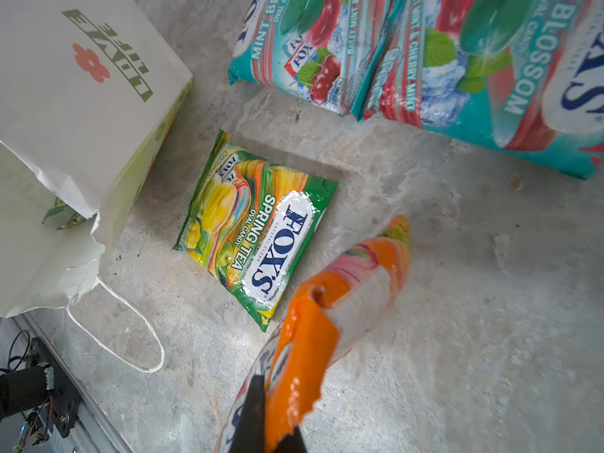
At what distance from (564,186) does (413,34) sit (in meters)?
0.131

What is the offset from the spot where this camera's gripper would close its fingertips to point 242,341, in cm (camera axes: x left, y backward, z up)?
(4.8, -16.3, -5.6)

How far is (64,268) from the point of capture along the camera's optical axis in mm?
237

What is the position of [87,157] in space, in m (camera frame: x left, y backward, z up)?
(0.140, -0.151, 0.043)

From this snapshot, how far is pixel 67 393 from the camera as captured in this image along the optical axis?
35.5 cm

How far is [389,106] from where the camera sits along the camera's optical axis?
0.655ft

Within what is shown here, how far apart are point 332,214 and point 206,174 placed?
5.49 inches

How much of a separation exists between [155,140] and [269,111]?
4.72 inches

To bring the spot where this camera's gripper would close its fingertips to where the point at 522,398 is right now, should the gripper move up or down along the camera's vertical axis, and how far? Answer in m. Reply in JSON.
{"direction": "down", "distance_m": 0.043}

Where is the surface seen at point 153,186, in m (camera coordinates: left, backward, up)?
(0.214, -0.341, 0.053)

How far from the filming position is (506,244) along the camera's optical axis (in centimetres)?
18.8

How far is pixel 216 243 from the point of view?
24.1cm

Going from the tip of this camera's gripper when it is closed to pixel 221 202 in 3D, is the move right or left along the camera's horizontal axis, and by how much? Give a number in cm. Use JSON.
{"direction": "left", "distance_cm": 6.7}

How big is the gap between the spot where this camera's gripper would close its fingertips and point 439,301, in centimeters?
15.4

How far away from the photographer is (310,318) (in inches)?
3.18

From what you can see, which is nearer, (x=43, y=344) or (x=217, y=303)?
(x=217, y=303)

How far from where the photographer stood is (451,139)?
21.0 cm

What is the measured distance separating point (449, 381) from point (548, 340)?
60mm

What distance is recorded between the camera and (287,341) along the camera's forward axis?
0.081 metres

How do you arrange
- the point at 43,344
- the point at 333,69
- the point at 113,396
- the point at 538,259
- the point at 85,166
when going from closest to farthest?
the point at 85,166, the point at 538,259, the point at 333,69, the point at 113,396, the point at 43,344

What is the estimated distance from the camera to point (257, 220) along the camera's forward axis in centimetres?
23.4

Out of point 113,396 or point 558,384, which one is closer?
point 558,384

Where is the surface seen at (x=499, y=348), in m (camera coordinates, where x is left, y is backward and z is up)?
(-0.126, -0.180, -0.074)

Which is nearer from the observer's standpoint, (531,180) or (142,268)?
(531,180)

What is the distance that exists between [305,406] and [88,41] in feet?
0.902

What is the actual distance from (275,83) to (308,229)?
0.138m

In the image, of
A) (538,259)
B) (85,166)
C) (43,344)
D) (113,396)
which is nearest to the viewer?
(85,166)
